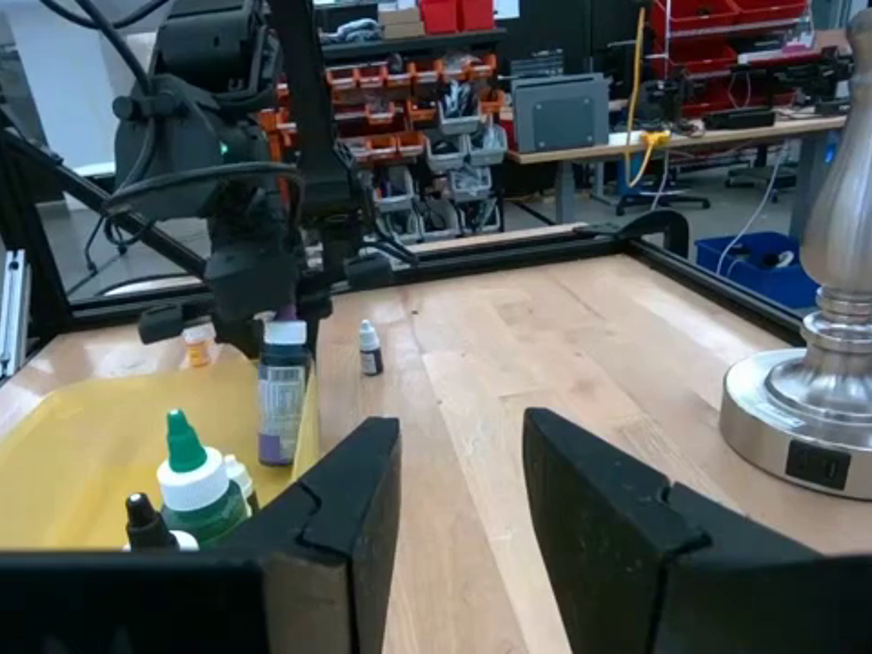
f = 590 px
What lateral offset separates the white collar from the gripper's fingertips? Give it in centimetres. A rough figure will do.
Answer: 10 centimeters left
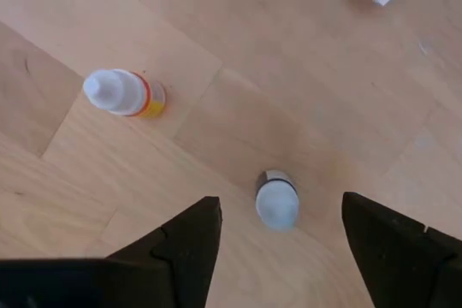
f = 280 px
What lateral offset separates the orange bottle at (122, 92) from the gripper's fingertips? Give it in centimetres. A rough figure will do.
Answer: 6 centimeters left
